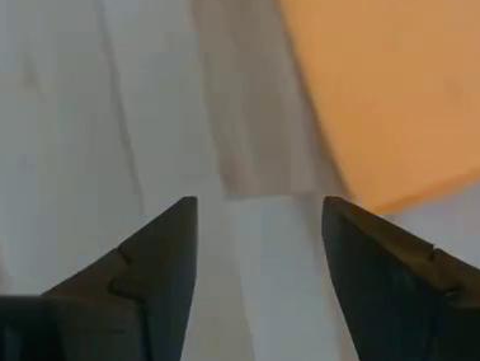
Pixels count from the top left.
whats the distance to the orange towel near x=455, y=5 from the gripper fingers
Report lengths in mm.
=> 141 mm
